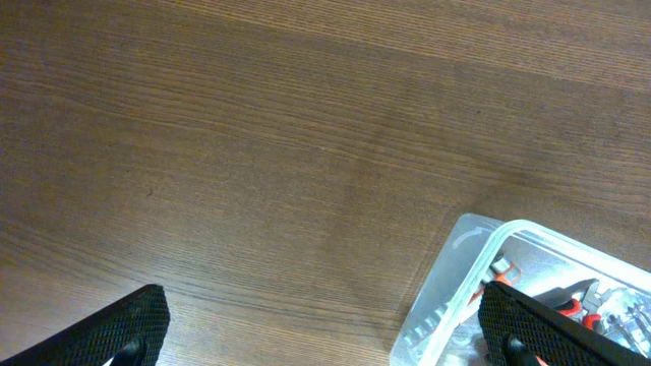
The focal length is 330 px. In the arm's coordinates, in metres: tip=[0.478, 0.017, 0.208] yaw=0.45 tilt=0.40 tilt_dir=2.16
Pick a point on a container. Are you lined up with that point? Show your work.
Container: at (550, 262)
Going straight down, the gripper lands at: (338, 206)
Gap right in the picture ≈ 0.199 m
Gap up in the picture ≈ -0.048 m
Picture right, in the arm's axes = (cos(yaw), sin(yaw)) = (cos(0.45), sin(0.45)) = (0.900, 0.435)
Picture up, in the arm's axes = (-sin(yaw), cos(yaw)) = (-0.435, 0.900)
Move = gap right * picture right + gap up * picture up = 0.199 * (0.900, 0.435) + (-0.048) * (-0.435, 0.900) = (0.200, 0.043) m
New position = tip + move = (0.478, 0.017) + (0.200, 0.043) = (0.678, 0.060) m
Length of the move = sqrt(0.200^2 + 0.043^2) = 0.205 m
Lined up (within 0.02 m)? 0.205 >= 0.02, so no
